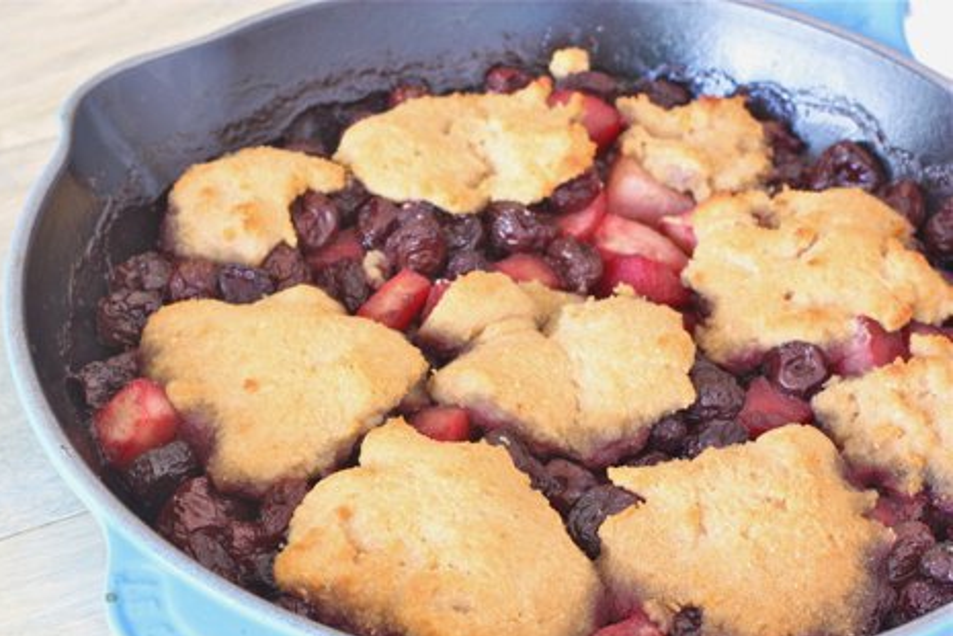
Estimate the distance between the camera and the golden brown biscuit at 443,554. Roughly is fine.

about 0.60 metres

